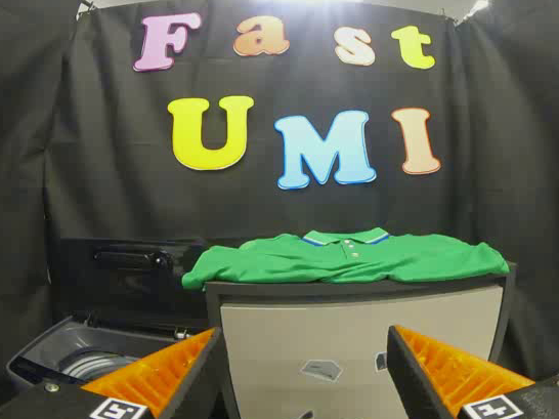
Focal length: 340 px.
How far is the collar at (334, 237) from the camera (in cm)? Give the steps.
Real size ≈ 15.7 cm
Endpoints: (302, 239), (388, 235)
Size in the image = √((388 − 302)² + (239 − 235)²) = 86 px
Distance = focal length × real size / size in the image = 340 × 15.7 / 86 = 62.1 cm
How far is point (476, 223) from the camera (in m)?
1.185
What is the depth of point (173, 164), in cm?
115.7
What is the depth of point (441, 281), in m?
0.362
